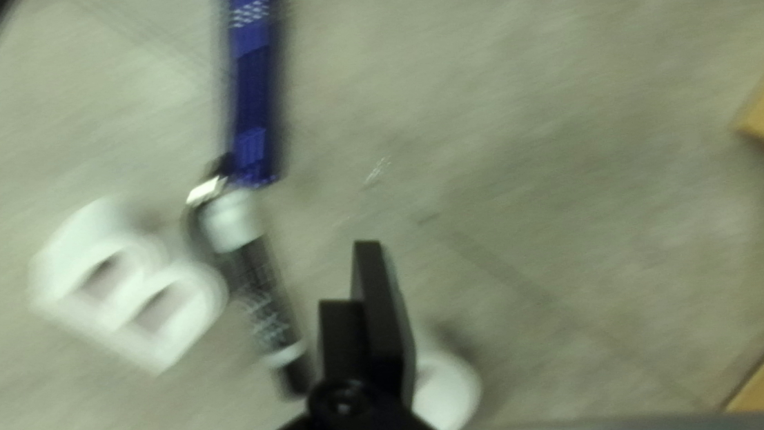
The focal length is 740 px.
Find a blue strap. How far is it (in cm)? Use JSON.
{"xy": [253, 88], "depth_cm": 29.6}
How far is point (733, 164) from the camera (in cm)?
41.2
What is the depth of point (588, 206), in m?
0.398
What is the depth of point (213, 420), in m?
0.397
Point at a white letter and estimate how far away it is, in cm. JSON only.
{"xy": [132, 292], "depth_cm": 30.5}
